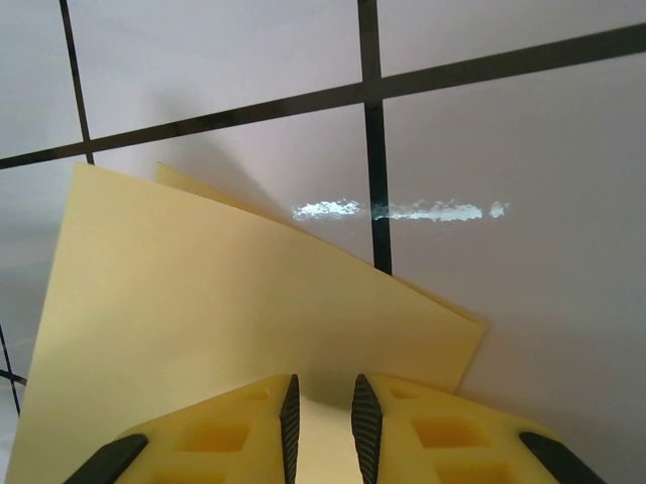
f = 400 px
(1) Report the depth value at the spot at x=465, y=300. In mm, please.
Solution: about 76 millimeters
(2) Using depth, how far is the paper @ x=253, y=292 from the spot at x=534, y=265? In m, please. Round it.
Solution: about 0.06 meters
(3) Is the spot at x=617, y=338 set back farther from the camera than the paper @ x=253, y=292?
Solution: no
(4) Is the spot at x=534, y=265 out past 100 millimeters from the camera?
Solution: no
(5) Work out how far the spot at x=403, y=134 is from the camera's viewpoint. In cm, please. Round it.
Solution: about 8 centimeters
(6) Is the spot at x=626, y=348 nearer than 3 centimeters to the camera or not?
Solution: no
